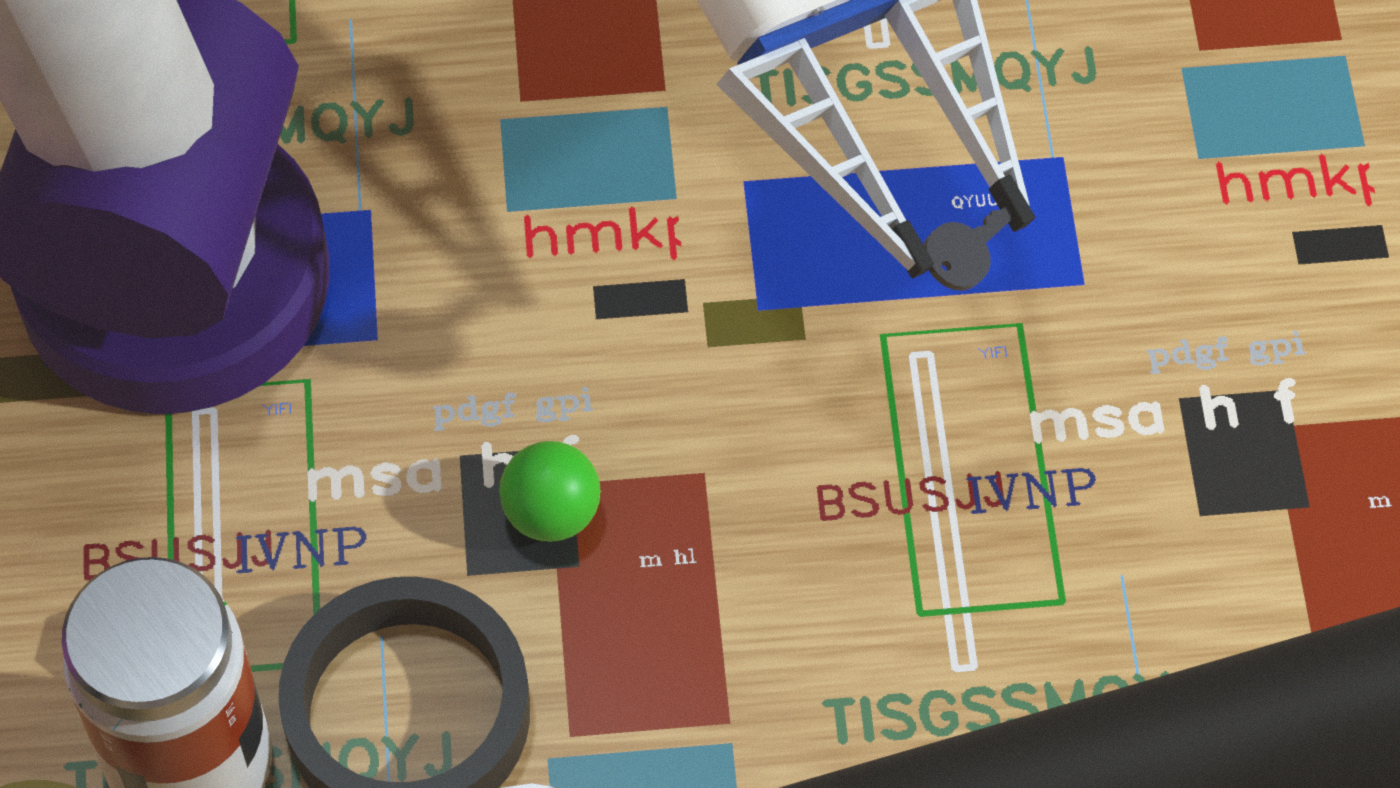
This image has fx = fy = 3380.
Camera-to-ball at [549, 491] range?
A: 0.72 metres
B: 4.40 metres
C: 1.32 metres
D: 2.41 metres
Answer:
C
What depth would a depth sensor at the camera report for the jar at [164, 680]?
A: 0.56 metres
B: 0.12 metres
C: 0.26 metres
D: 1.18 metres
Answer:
D
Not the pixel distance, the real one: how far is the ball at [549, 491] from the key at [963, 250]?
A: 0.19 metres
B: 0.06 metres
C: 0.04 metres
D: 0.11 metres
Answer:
A
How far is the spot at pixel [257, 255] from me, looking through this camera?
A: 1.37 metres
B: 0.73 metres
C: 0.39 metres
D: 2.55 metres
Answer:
A
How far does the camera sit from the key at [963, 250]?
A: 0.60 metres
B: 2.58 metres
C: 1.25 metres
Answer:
C
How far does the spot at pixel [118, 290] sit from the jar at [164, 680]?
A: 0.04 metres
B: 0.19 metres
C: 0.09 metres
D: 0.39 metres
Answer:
B
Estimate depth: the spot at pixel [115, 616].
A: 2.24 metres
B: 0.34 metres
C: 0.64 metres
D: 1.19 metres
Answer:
D
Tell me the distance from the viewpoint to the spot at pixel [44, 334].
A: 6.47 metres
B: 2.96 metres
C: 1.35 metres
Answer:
C
